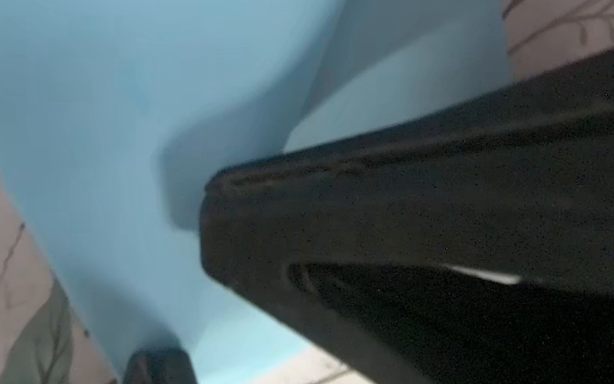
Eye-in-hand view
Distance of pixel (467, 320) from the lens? 9.5 centimeters
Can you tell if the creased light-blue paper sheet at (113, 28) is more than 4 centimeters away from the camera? Yep
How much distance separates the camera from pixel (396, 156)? 7.3 centimeters
